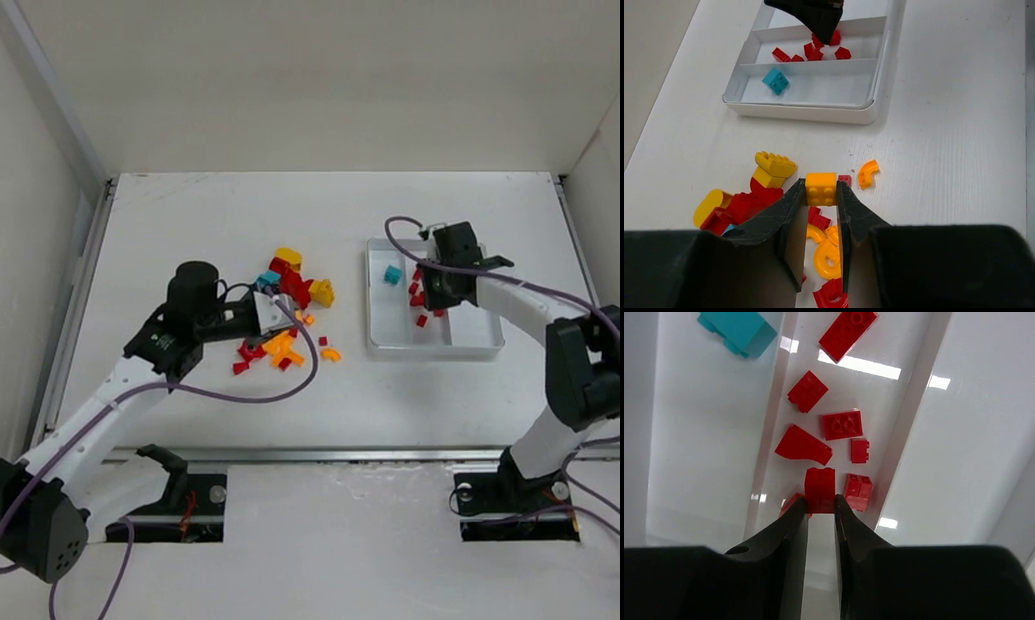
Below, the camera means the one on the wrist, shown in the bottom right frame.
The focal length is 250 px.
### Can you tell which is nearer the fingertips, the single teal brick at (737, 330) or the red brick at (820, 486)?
red brick

